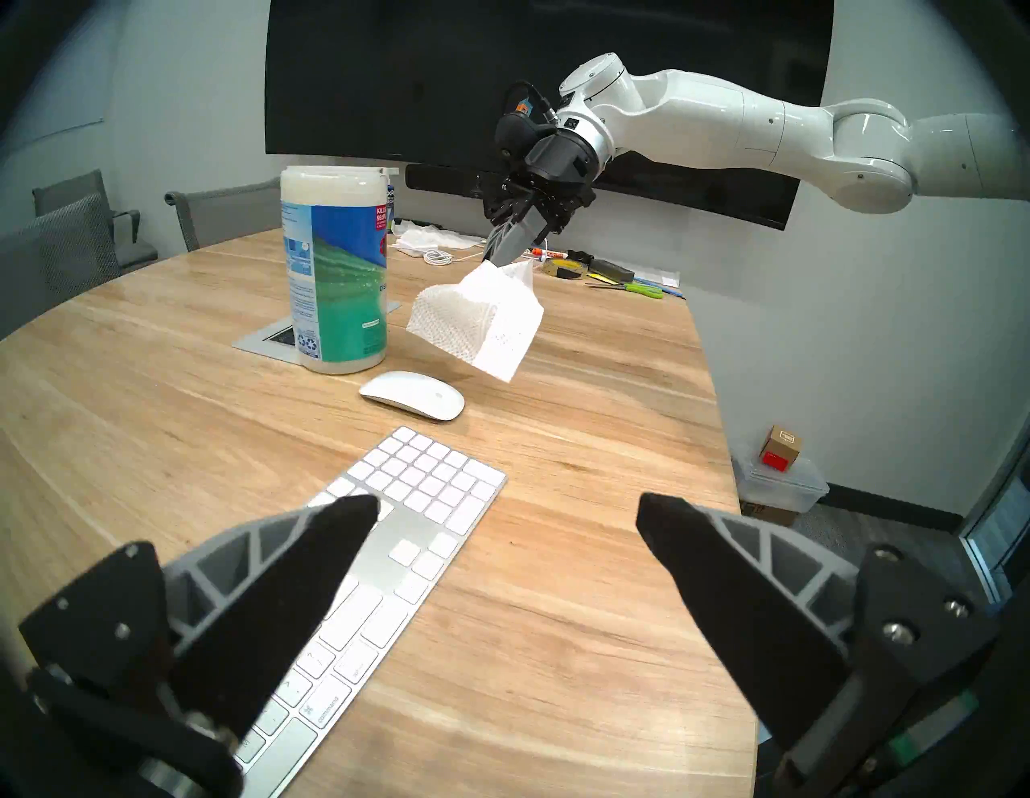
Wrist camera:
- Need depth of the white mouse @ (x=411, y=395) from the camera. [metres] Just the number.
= 0.399
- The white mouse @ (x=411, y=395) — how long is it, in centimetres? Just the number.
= 10.7
